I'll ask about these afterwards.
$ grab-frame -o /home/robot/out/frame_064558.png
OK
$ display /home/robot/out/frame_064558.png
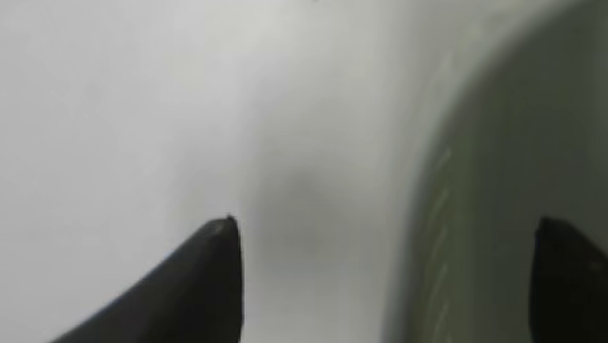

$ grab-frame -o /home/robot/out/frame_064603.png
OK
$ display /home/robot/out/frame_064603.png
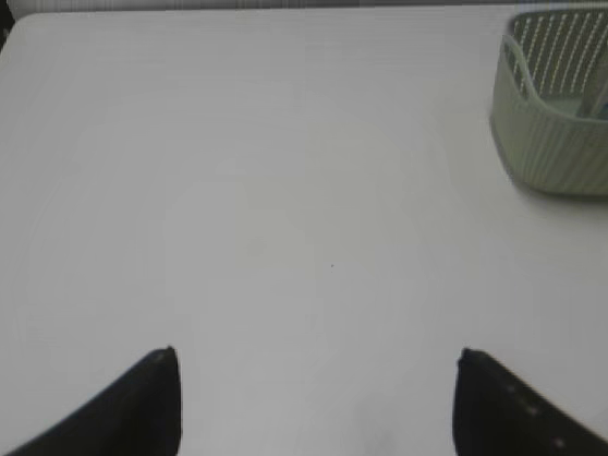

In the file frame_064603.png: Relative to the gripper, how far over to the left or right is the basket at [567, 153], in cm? right: 20.2 centimeters
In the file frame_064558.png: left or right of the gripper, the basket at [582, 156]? right
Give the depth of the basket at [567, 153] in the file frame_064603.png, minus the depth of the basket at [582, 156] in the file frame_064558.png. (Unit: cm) 26.6 centimeters
